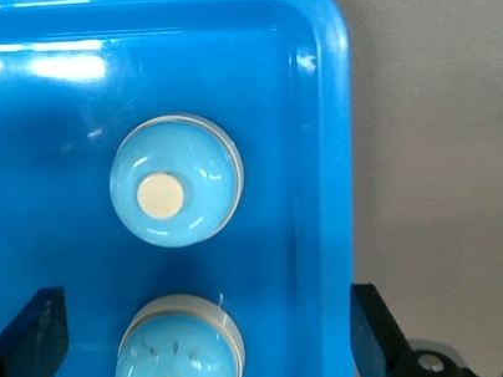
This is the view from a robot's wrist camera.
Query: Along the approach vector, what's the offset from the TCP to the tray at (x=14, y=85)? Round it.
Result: 4 in more.
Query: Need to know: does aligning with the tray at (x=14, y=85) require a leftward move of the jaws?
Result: Yep
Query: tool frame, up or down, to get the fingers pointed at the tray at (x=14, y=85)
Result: It's up.
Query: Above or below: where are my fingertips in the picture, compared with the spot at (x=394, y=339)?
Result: The fingertips appear above the spot at (x=394, y=339) in the picture.
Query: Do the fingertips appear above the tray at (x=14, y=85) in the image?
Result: Nope.
